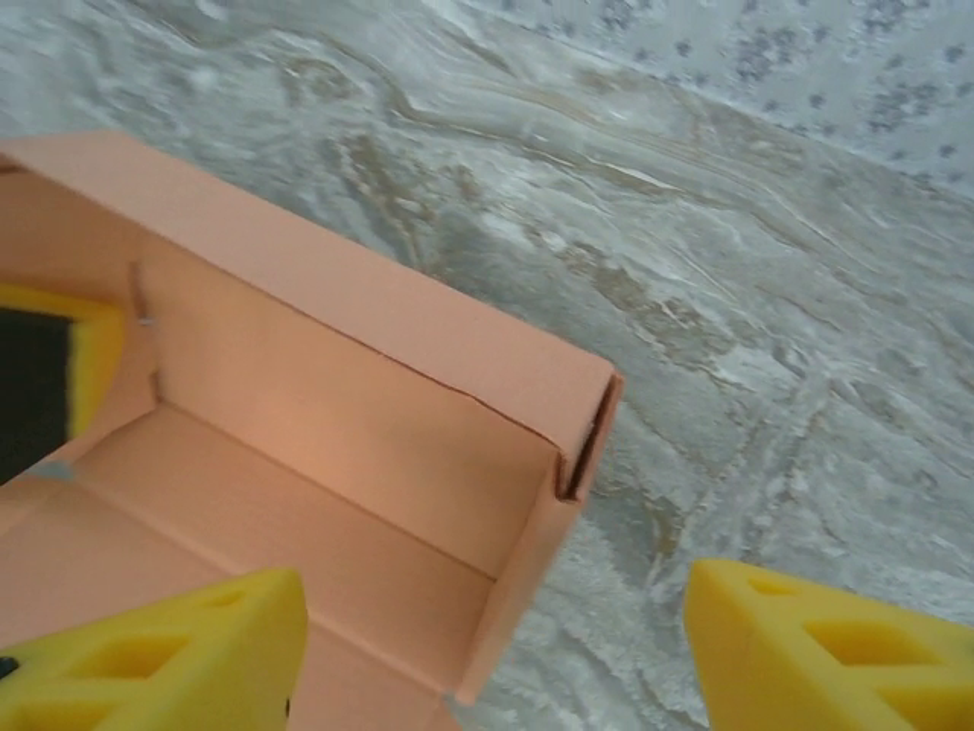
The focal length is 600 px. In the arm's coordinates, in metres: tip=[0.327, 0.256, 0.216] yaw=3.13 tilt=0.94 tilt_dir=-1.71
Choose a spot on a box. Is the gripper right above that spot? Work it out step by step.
Box: pixel (320, 411)
Spot straight below the gripper: (440, 639)
Gap right in the picture ~ -0.042 m
Gap up in the picture ~ 0.066 m
Picture right, in the arm's axes = (cos(yaw), sin(yaw)) = (cos(3.13), sin(3.13)) = (-1.000, 0.012)
Picture up, in the arm's axes = (-sin(yaw), cos(yaw)) = (-0.012, -1.000)
Move = gap right * picture right + gap up * picture up = -0.042 * (-1.000, 0.012) + 0.066 * (-0.012, -1.000) = (0.041, -0.067) m
Target = tip + move = (0.327, 0.256) + (0.041, -0.067) = (0.368, 0.189) m
Length of the move = sqrt(0.041**2 + (-0.067)**2) = 0.079 m
Lined up (within 0.02 m)? 0.079 >= 0.02, so no
